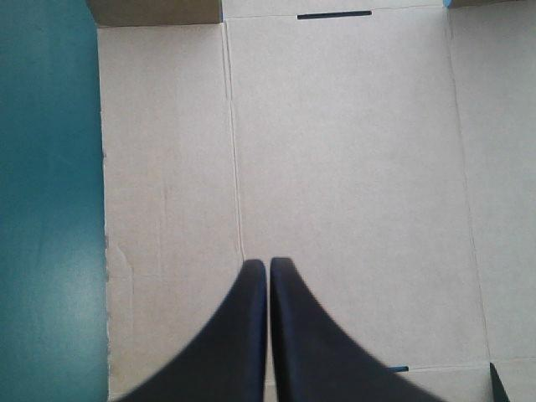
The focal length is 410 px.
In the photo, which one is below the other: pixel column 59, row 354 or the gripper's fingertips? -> Pixel column 59, row 354
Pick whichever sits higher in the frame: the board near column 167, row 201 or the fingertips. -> The board near column 167, row 201
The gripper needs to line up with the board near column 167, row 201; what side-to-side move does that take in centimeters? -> Left: 7.6 cm
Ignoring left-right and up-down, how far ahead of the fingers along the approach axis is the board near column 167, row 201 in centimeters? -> Approx. 19.6 cm
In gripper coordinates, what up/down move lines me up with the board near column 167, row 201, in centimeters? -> Down: 5.8 cm
